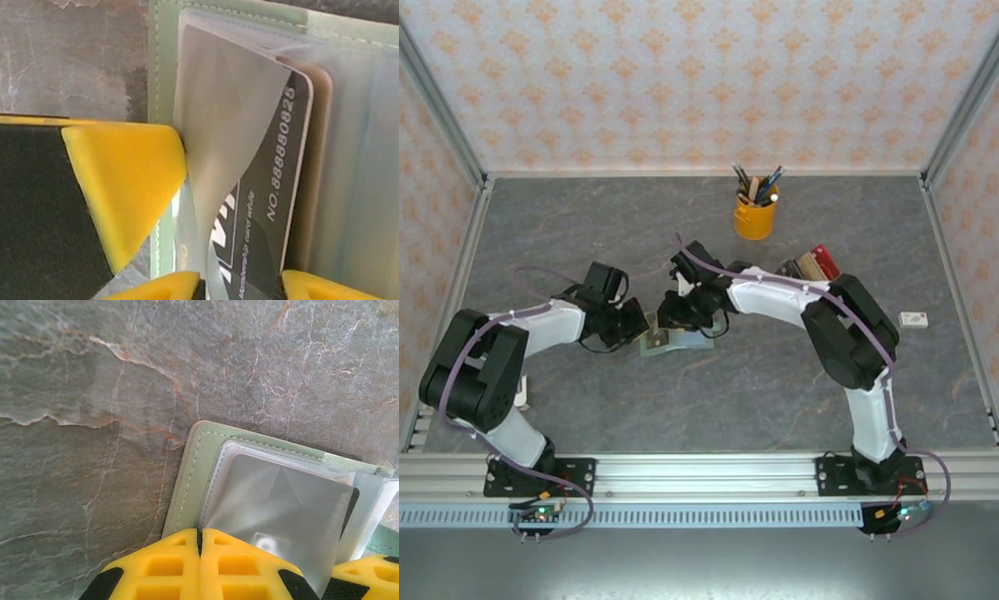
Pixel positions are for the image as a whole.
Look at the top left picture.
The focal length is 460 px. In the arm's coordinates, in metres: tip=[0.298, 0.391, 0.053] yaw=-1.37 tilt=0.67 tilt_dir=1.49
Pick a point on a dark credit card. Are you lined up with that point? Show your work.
Dark credit card: at (270, 175)
Spot straight below the gripper: (272, 262)
Error right in the picture ~ -0.002 m
Error up in the picture ~ 0.020 m
Picture right, in the arm's axes = (cos(yaw), sin(yaw)) = (cos(-1.37), sin(-1.37)) = (0.199, -0.980)
Picture up, in the arm's axes = (-sin(yaw), cos(yaw)) = (0.980, 0.199)
Move = error right * picture right + error up * picture up = -0.002 * (0.199, -0.980) + 0.020 * (0.980, 0.199) = (0.019, 0.006) m
New position = tip + move = (0.298, 0.391) + (0.019, 0.006) = (0.317, 0.397) m
Distance to move = sqrt(0.019**2 + 0.006**2) = 0.01992 m
Lined up (within 0.02 m)? 0.01992 < 0.02, so yes
